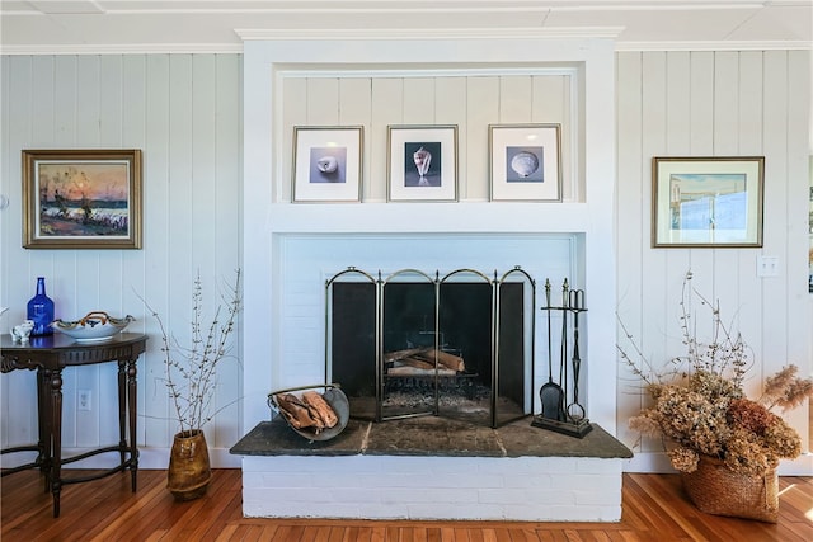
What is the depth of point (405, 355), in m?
2.34
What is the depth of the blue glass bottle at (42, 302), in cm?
218.4
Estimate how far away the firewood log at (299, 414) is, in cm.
195.3
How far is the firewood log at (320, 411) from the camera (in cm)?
199.9
